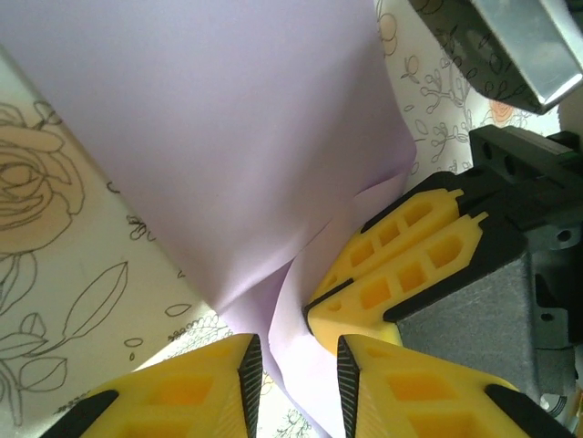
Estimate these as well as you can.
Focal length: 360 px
In this picture, how far from the camera is the point at (346, 68) in inches?

4.5 inches

Does the point at (191, 301) appear closer to the camera than the point at (133, 52) in this picture? Answer yes or no.

no

Less than 2 inches between the lens and the point at (160, 265)? Answer yes or no.

no

Where along the depth axis is the point at (230, 97), counting from the camera in inches?

3.6 inches

